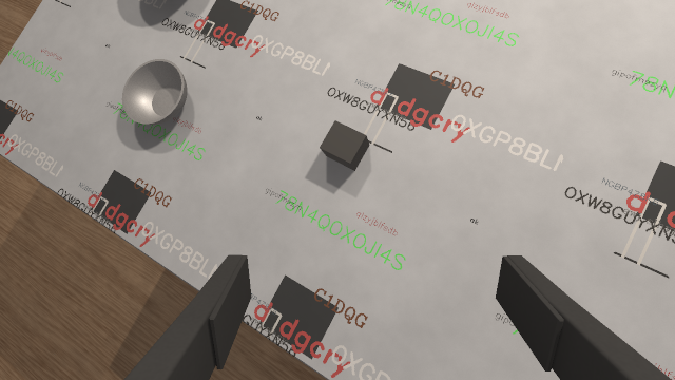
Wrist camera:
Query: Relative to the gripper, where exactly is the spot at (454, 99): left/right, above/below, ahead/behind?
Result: right 11.6 cm; up 3.2 cm; forward 30.3 cm
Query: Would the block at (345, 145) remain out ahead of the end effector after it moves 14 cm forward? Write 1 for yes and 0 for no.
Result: 1
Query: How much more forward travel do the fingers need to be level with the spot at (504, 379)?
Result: 15.3 cm
